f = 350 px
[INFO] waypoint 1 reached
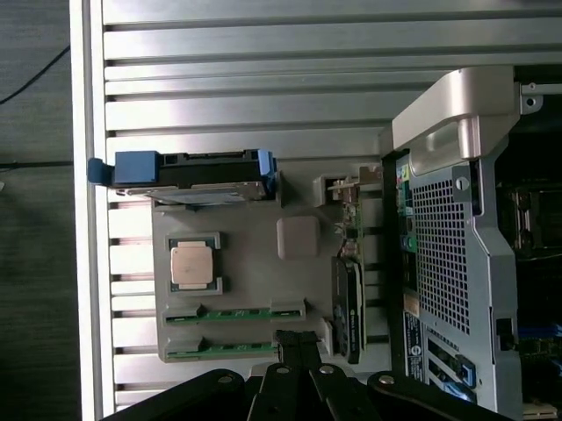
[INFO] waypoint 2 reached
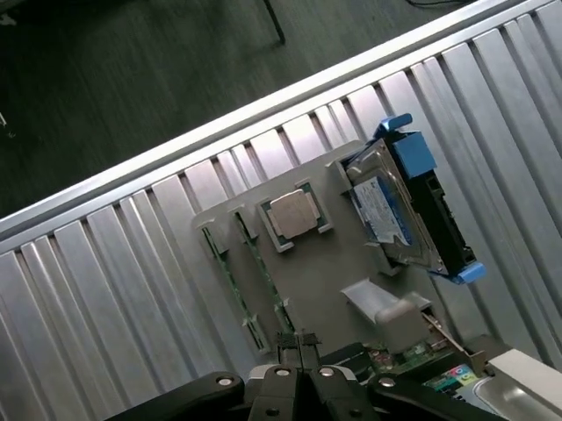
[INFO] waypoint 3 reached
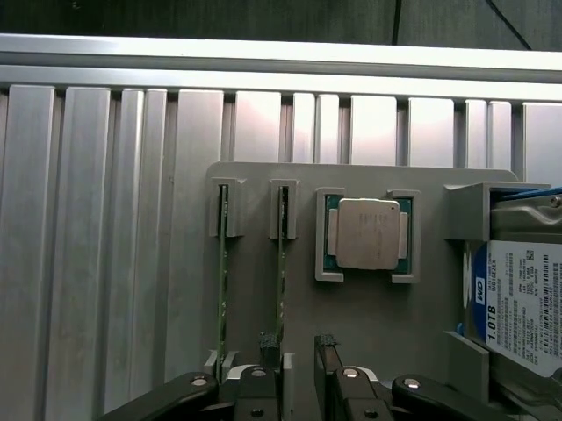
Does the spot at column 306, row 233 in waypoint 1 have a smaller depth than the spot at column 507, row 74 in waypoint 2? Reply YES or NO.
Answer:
YES
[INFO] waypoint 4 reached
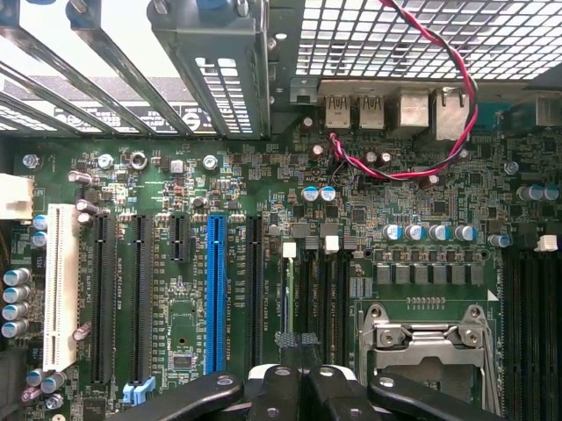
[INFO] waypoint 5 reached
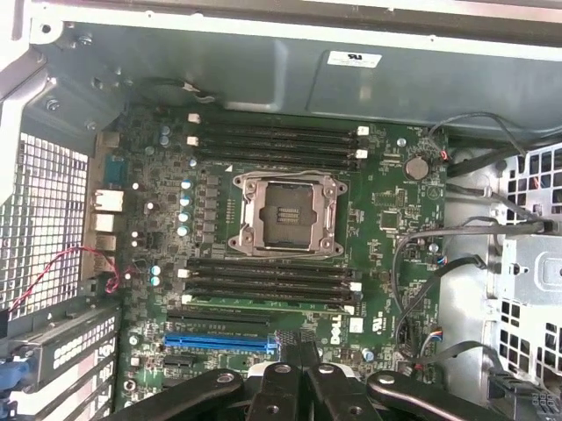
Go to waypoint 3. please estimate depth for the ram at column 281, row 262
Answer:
8.3 inches
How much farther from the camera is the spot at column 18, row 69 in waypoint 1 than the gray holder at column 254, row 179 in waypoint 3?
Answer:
40.2 inches
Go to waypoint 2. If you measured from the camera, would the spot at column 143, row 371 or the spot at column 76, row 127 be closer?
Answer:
the spot at column 143, row 371
